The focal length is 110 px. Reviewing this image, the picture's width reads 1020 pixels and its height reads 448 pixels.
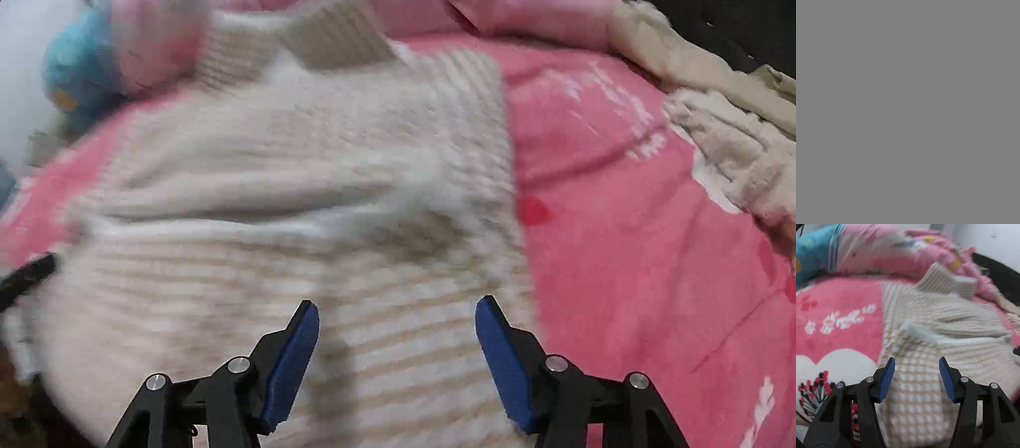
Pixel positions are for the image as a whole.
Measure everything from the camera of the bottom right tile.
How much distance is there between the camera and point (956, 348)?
0.169 metres

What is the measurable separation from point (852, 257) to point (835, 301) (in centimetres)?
25.3

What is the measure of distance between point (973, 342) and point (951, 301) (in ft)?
0.463

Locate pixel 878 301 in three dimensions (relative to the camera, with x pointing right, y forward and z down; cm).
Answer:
(-8.0, 26.3, -8.9)

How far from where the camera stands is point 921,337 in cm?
17.3

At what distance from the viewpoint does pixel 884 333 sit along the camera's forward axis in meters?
0.181

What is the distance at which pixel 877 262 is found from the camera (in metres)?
0.361

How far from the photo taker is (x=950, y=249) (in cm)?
39.4

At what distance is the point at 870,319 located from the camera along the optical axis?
217mm

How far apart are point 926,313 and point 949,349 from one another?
3.59 inches

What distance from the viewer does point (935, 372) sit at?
0.482ft

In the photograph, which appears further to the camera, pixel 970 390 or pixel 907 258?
pixel 907 258

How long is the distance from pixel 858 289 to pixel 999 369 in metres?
0.444

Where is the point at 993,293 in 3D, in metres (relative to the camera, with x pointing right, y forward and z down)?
(0.552, 0.488, -0.286)

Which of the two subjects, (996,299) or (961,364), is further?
(996,299)

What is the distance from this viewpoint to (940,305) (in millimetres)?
247

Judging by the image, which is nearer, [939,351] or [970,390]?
[970,390]
